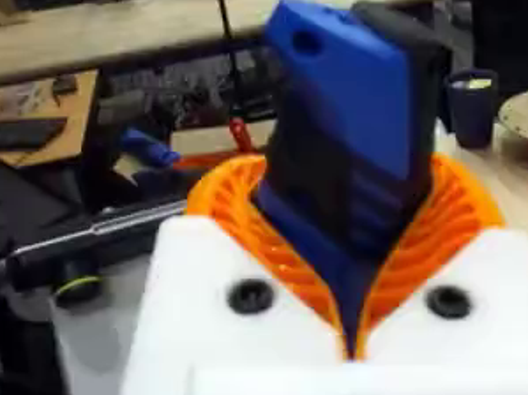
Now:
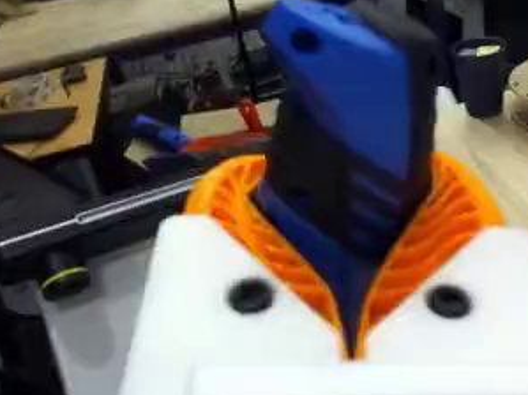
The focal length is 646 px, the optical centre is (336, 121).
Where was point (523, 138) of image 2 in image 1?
[511, 171]
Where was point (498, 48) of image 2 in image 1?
[490, 81]
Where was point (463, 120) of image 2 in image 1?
[453, 150]
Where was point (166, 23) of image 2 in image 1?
[160, 39]
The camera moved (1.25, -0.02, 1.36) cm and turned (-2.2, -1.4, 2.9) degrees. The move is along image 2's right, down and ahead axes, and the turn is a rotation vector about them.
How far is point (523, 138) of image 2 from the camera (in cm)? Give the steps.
In image 1: (511, 171)
Lens distortion: small
Corrected for the turn = (511, 171) rotated by (2.2, 1.4, -2.9) degrees = (529, 137)
Parallax in x = 529 - 523 = 6 px, too small to triangulate
Estimated depth: about 88.0 cm
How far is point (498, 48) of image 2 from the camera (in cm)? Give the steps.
In image 1: (490, 81)
Lens distortion: small
Corrected for the turn = (490, 81) rotated by (2.2, 1.4, -2.9) degrees = (504, 47)
Parallax in x = 504 - 498 = 6 px, too small to triangulate
Estimated depth: about 94.7 cm
